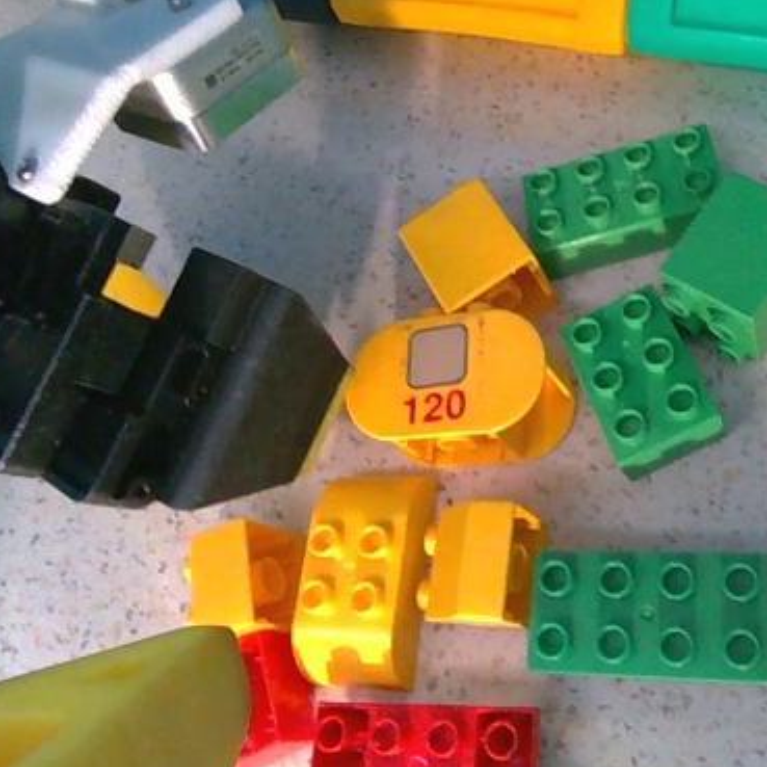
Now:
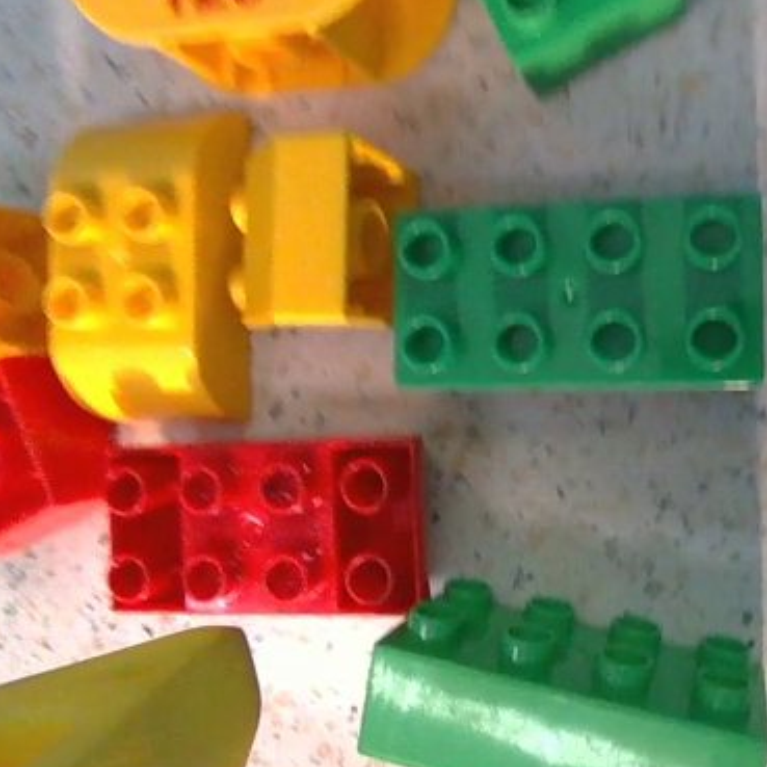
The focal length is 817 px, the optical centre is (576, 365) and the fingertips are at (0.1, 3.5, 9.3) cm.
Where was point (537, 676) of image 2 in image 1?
out of view
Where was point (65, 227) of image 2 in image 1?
[322, 547]
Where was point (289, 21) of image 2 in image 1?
[481, 431]
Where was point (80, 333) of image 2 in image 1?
[317, 618]
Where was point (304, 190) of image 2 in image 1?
[484, 533]
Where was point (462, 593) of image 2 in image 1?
out of view
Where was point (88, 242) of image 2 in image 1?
[330, 557]
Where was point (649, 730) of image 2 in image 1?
out of view
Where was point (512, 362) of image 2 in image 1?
[607, 657]
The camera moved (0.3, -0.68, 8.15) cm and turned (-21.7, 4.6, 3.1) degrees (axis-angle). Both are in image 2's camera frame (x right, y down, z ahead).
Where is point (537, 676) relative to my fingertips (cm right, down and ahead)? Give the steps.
Match in image 1: out of view, so can't triangulate
Depth: about 12.7 cm
Right of the camera = (x - centre x) * depth / focal length = (537 - 576) * 12.7 / 817 = -0.6 cm
Down from the camera = (y - centre y) * depth / focal length = (676 - 365) * 12.7 / 817 = 4.8 cm
From the fingertips = (right, down, depth) - fingertips = (-0.6, 4.8, 12.7) - (0.1, 3.5, 9.3) = (-0.7, 1.3, 3.4) cm
Between the fingers? no
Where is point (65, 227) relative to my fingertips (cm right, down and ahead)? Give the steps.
Match in image 1: (322, 547)
Lens distortion: small
Corrected for the turn = (322, 547) rotated by (21.7, -4.6, -3.1) degrees = (254, 250)
Parallax in x = 254 - 65 = 189 px
Pixels from centre = 254 - 576 = -322 px
Depth = (focal length * move right - pixels from centre * move ahead) / parallax = (817 * 0.3 - (-322) * 8.15) / 189 = (245.1 - (-2624.3)) / 189 = 2869.4 / 189 = 15.2 cm
Right of the camera: about -9.7 cm
Down from the camera: about -2.6 cm
From the fingertips = (right, down, depth) - fingertips = (-9.7, -2.6, 15.2) - (0.1, 3.5, 9.3) = (-9.8, -6.1, 5.9) cm
Between the fingers? no
